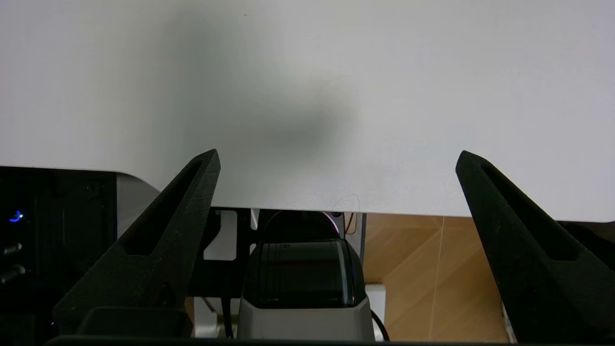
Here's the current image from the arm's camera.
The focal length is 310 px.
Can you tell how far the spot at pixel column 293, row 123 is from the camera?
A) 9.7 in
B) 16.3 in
A)
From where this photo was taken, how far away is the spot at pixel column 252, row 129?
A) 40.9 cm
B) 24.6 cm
B)
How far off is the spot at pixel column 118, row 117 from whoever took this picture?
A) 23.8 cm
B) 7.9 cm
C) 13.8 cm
A)
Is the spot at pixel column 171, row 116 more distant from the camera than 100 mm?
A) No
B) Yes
B)
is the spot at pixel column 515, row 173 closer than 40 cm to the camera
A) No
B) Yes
B)
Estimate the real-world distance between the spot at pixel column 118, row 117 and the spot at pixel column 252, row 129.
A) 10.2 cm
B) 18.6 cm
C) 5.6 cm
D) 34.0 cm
A)
